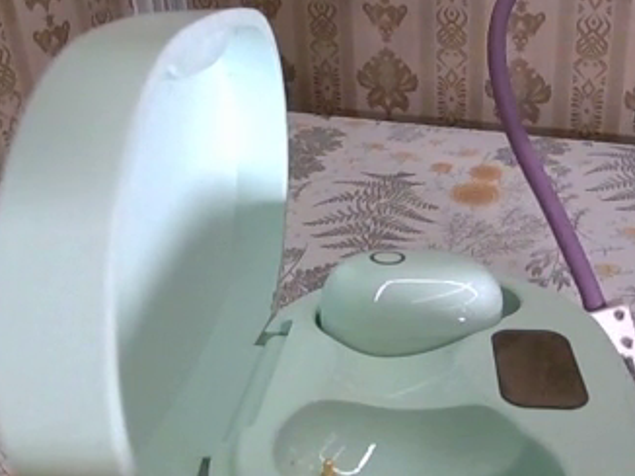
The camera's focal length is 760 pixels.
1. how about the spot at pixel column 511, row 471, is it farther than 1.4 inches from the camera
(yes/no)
yes
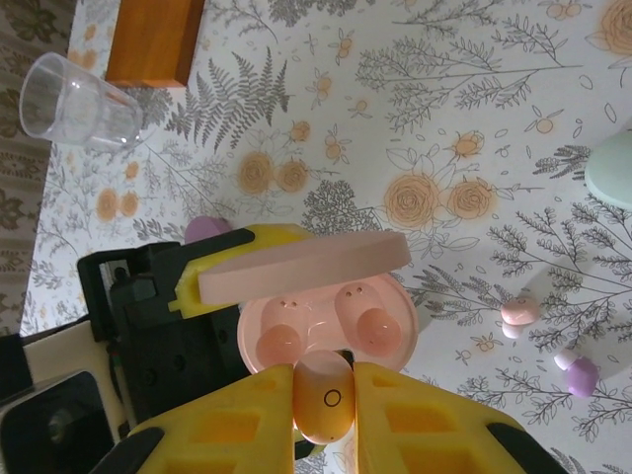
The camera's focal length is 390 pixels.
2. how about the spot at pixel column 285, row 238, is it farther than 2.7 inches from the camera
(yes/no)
yes
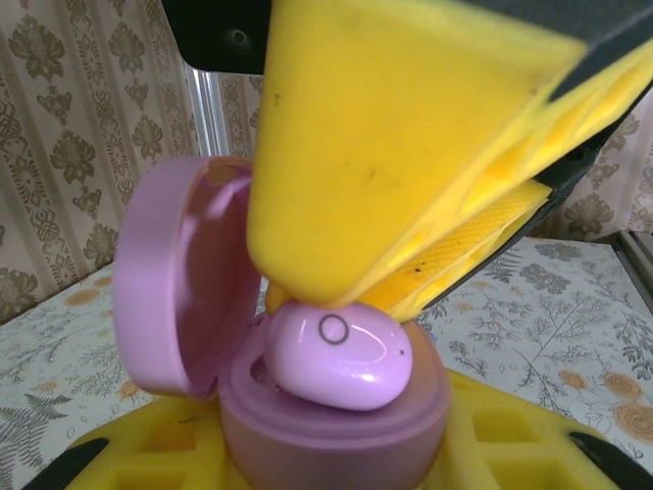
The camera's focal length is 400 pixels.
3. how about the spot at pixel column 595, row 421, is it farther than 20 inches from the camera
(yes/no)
no
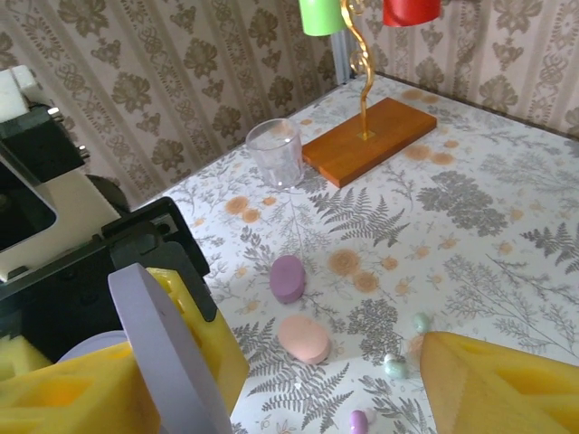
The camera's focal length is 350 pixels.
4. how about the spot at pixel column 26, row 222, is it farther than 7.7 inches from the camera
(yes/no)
no
